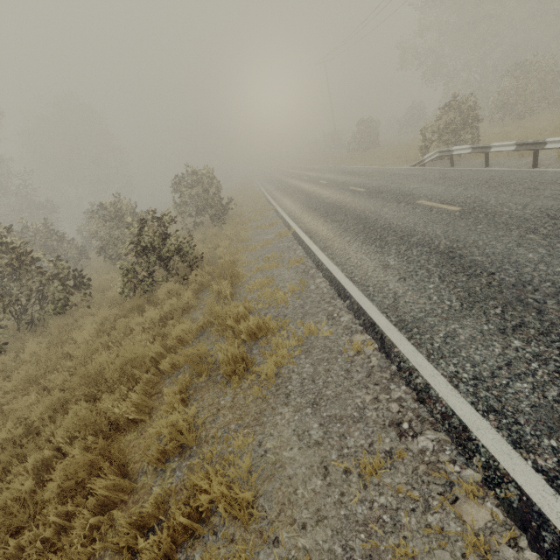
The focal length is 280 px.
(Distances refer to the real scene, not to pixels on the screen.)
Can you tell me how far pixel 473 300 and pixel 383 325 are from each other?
1.29m

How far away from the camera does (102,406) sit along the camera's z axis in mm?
4188

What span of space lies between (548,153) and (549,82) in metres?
10.9

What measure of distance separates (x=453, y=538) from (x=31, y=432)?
631cm

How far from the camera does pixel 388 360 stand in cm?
372

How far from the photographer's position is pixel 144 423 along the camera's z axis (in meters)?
4.27

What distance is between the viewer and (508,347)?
3145mm

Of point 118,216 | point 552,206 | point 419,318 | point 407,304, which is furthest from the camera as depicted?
point 118,216

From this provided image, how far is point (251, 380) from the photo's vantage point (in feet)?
13.8

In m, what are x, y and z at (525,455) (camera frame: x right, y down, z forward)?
(1.98, 1.42, 2.26)

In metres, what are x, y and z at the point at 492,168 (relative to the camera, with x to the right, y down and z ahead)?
(7.64, -4.02, 10.09)

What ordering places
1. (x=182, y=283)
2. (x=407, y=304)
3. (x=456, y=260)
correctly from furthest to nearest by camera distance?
(x=182, y=283), (x=456, y=260), (x=407, y=304)

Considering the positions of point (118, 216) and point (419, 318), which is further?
point (118, 216)

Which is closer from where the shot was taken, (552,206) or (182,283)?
(552,206)

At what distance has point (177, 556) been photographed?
98.0 inches

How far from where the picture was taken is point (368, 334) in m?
4.29

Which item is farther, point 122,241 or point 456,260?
point 122,241

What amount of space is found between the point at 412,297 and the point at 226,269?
473 cm

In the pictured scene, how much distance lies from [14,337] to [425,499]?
11.0m

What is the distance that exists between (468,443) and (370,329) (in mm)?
1960

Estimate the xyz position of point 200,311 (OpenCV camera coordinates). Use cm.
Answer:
(-198, 78, 700)

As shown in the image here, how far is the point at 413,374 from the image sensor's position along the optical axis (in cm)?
333

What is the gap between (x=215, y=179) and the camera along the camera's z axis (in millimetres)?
16031
